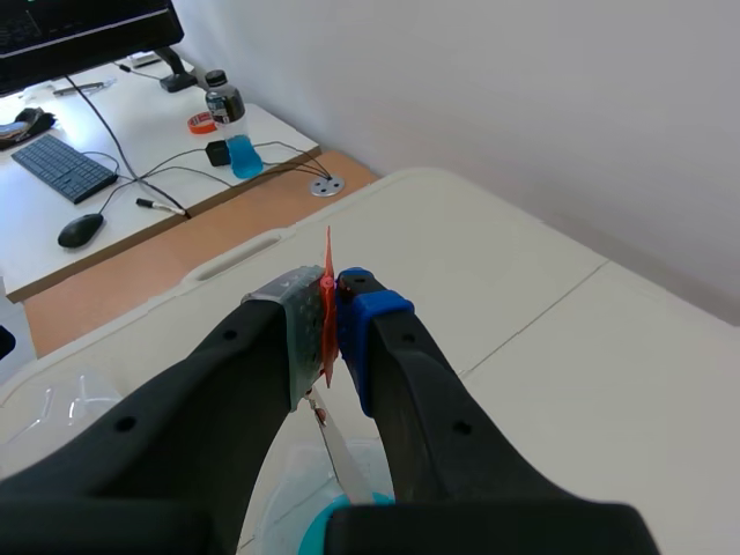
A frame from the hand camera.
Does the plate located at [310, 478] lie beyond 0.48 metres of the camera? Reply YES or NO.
NO

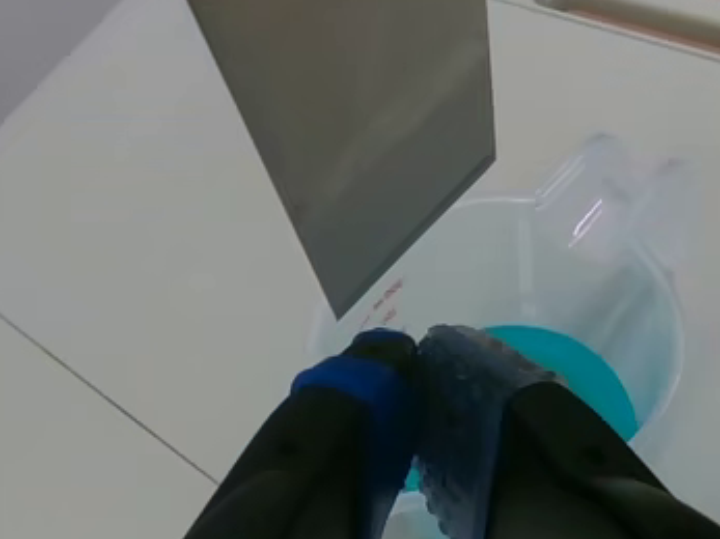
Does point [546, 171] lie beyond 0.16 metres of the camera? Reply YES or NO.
YES

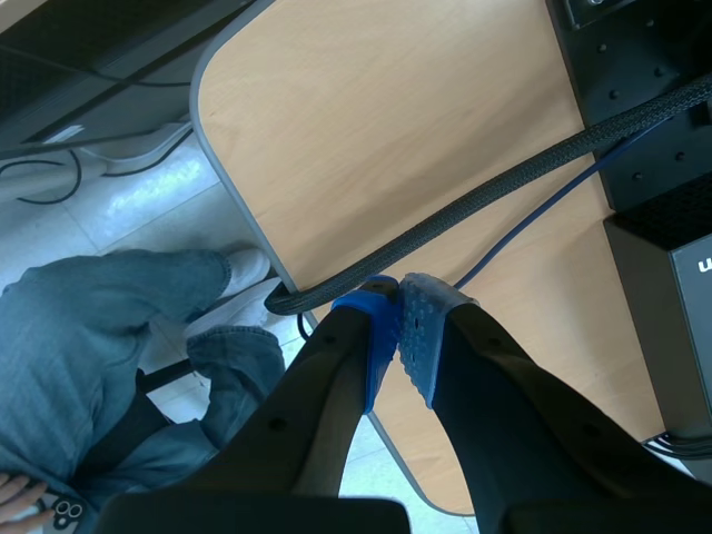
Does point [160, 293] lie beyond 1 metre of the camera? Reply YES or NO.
NO

